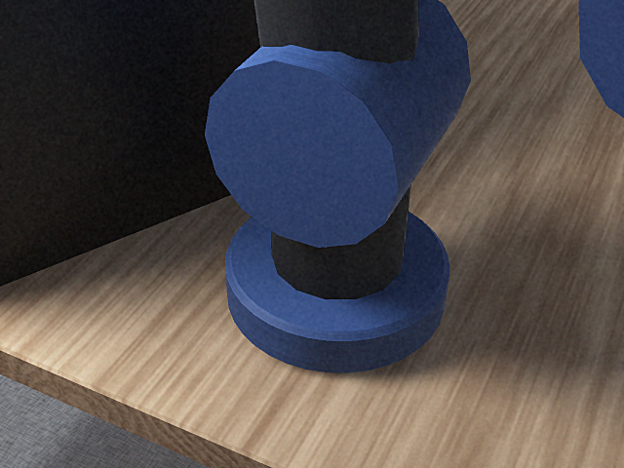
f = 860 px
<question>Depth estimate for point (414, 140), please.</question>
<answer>Roughly 42.6 centimeters</answer>
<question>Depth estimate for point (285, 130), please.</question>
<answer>Roughly 42.3 centimeters</answer>
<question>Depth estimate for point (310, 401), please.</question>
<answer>Roughly 49.4 centimeters</answer>
